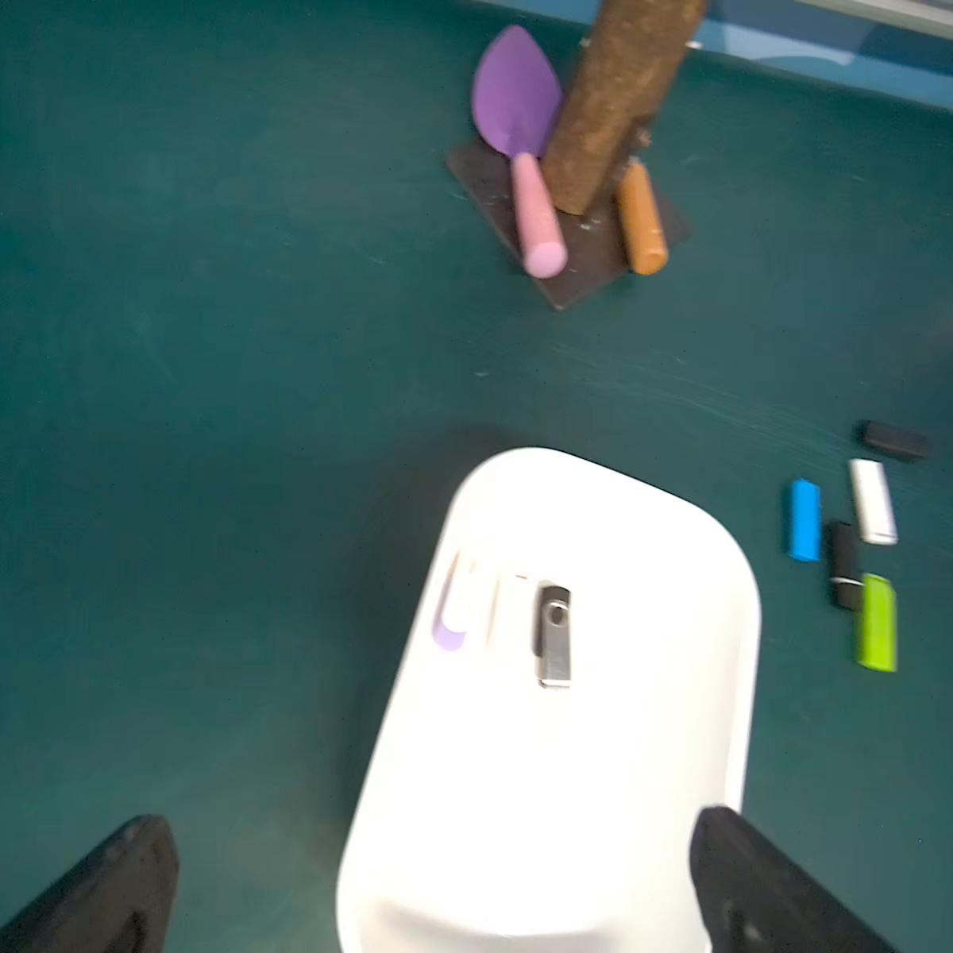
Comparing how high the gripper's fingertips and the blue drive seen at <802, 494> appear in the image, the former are lower.
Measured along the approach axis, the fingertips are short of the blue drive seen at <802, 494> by 25.4 cm.
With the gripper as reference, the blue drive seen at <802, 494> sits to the right.
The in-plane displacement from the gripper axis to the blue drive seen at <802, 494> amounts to 24.2 cm to the right and 6.9 cm down.
